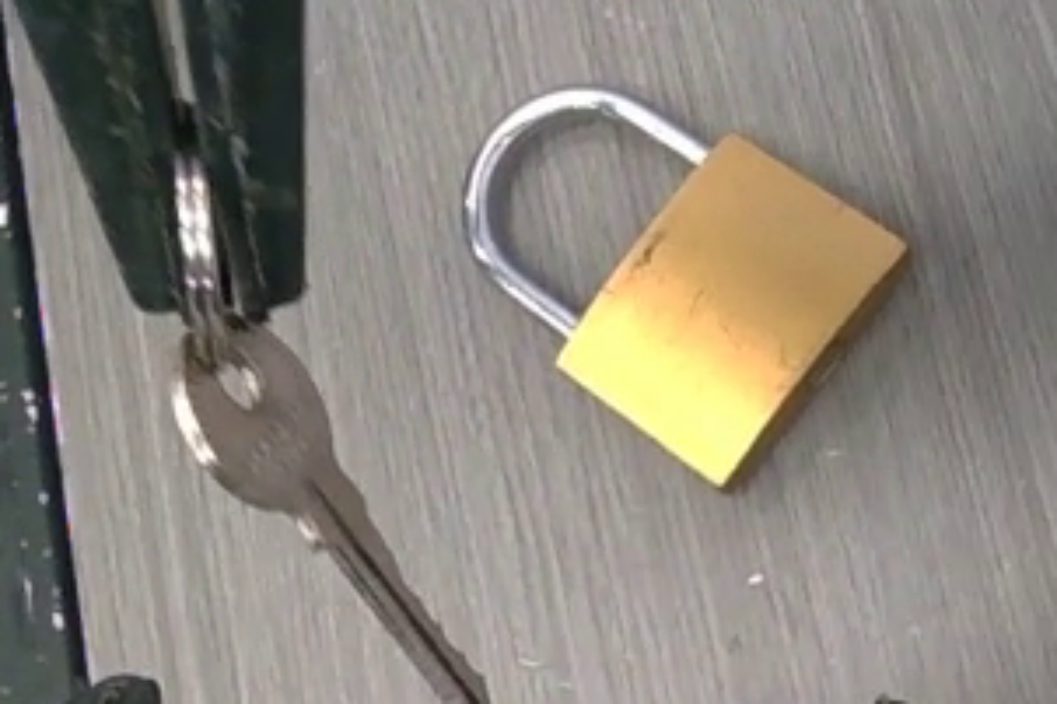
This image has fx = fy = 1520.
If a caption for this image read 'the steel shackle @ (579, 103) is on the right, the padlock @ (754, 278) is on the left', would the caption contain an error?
Yes.

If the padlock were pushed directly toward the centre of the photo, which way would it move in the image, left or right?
Left.

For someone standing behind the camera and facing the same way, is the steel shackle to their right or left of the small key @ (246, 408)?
Right.

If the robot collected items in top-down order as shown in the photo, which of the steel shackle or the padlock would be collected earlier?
The steel shackle.

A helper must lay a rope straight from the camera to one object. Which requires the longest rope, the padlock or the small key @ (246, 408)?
The padlock.

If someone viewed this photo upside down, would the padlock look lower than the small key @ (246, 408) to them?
Yes.

